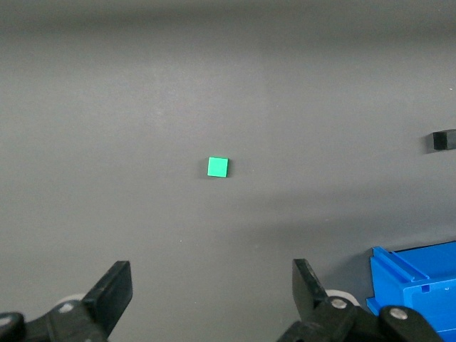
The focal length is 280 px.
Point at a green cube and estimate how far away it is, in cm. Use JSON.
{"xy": [217, 167], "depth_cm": 53.7}
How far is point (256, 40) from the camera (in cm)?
53.0
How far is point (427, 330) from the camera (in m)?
0.089
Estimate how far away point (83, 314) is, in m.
0.101
